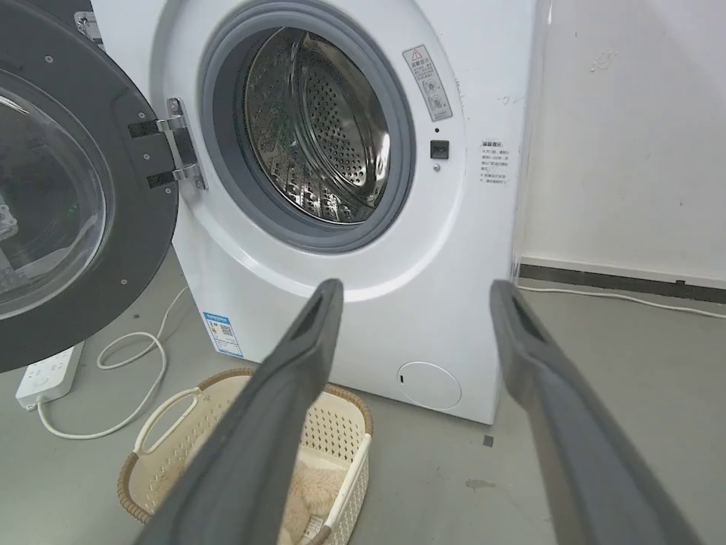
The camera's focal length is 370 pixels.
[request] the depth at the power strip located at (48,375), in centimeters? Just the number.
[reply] 86.9
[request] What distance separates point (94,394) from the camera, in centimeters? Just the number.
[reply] 83.7
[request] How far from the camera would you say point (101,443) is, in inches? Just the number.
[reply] 28.4
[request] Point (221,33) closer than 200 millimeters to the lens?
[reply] Nope.
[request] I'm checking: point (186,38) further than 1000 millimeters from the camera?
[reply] Nope.
